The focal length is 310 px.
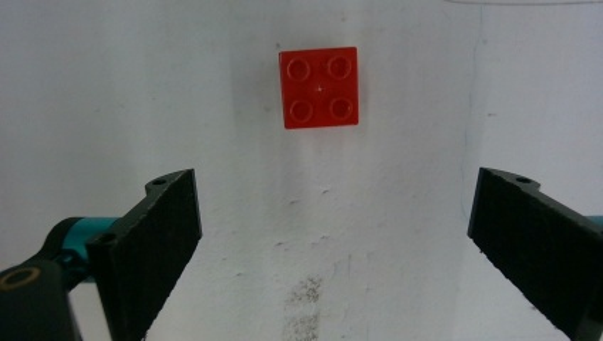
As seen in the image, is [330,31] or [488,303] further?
[488,303]

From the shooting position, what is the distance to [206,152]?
0.176 m

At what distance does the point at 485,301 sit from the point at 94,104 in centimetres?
26.6

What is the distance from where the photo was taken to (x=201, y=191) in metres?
0.182

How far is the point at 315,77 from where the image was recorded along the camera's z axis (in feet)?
0.409

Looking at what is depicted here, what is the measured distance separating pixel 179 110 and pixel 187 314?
0.133 meters

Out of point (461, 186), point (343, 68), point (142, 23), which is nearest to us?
point (343, 68)

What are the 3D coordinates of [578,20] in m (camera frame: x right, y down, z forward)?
(0.142, -0.077, 0.158)

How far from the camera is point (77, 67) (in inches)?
6.49

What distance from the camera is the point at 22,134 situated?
174mm

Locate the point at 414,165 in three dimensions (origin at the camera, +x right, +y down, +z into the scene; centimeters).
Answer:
(6.5, -0.3, 17.7)

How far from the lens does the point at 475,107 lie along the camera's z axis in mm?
169

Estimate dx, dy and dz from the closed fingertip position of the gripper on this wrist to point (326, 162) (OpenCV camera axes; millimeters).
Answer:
(6, -11, 64)

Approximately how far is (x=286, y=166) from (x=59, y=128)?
0.130m

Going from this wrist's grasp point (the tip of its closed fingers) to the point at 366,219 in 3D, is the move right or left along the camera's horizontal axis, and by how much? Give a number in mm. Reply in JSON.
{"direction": "right", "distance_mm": 30}

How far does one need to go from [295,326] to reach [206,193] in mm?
106

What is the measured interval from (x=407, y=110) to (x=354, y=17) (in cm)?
5.6

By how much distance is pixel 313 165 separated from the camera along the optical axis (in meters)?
0.177

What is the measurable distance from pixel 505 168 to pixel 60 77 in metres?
0.253

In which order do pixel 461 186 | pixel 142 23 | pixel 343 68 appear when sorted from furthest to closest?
1. pixel 461 186
2. pixel 142 23
3. pixel 343 68

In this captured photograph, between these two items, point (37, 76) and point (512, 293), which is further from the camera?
point (512, 293)

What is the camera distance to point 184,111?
0.170 metres

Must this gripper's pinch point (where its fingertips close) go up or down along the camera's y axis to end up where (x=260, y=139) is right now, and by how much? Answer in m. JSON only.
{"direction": "up", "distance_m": 0.024}

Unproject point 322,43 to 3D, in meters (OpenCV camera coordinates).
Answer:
(0.011, -0.066, 0.161)

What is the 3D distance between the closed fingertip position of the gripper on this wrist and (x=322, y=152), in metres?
0.065

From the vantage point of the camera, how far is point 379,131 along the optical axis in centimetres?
17.2

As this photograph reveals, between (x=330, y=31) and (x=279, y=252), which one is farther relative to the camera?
(x=279, y=252)
